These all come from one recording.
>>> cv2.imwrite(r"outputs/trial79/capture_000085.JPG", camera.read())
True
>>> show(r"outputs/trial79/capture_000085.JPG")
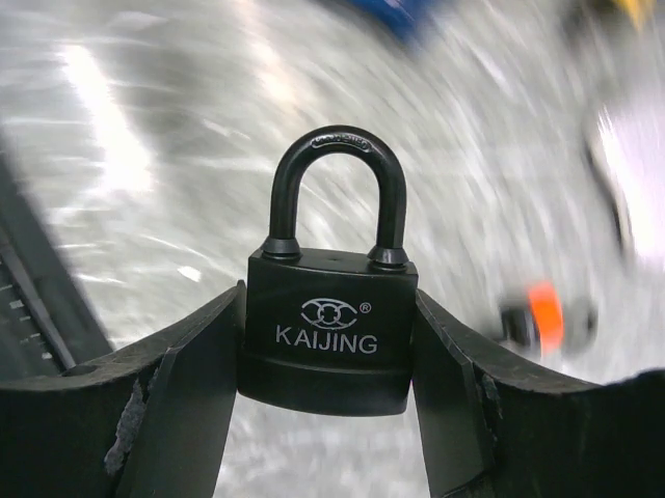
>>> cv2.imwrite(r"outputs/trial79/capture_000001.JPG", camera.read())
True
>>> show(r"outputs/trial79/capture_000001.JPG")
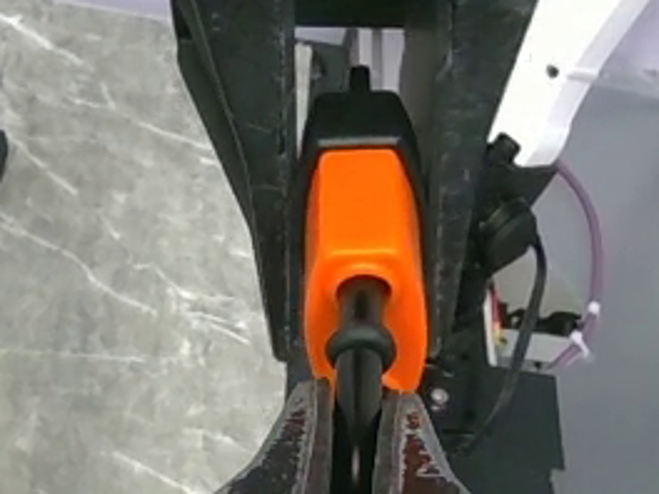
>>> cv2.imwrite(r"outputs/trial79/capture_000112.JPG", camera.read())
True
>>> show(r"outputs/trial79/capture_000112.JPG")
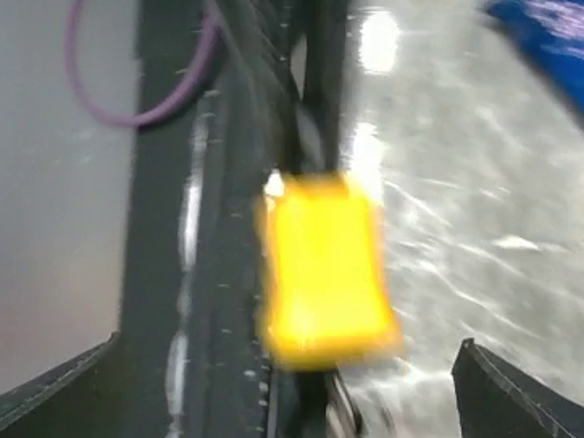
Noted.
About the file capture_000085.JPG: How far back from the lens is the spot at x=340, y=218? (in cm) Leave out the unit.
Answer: 31.3
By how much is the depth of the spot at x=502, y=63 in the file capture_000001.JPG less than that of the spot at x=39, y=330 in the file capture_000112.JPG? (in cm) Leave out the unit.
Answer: 30.7
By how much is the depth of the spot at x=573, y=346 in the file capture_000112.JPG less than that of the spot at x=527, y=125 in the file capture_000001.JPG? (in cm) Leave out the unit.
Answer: 11.0
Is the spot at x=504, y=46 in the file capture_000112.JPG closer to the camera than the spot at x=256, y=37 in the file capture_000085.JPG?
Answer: no
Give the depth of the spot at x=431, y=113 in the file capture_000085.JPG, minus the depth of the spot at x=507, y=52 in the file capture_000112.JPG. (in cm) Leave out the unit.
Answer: -9.5
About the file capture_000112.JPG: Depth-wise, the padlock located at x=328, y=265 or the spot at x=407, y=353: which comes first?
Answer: padlock located at x=328, y=265
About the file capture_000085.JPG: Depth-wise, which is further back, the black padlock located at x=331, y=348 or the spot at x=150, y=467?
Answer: black padlock located at x=331, y=348
